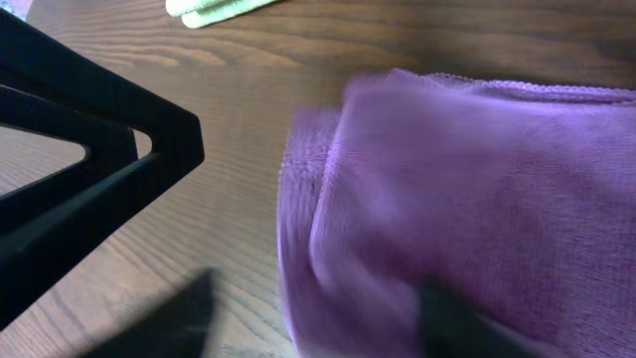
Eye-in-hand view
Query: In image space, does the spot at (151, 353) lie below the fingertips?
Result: yes
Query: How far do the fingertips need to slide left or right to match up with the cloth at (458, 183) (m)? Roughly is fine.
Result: right by 0.07
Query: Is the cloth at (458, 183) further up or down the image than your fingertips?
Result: up
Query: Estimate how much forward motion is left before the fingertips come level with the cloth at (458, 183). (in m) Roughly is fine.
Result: 0.06
